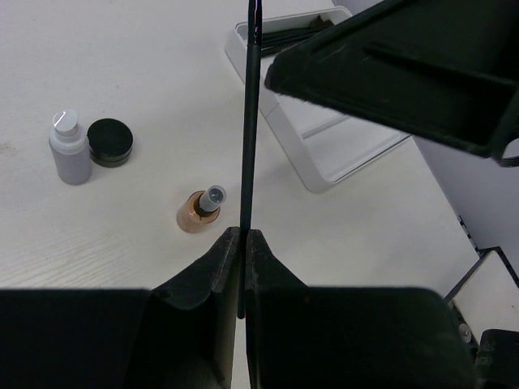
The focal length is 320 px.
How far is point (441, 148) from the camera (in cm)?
62.6
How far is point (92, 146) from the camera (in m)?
0.32
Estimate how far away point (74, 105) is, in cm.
35.4
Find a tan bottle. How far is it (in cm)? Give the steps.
Position in the image: (199, 211)
Opposite edges: (190, 196), (214, 220)
Apparent size = sqrt((214 - 190)**2 + (220 - 196)**2) = 34 px
Real size ~ 3.5 cm
Distance = focal length * real size / apparent size = 320 * 3.5 / 34 = 32.9 cm
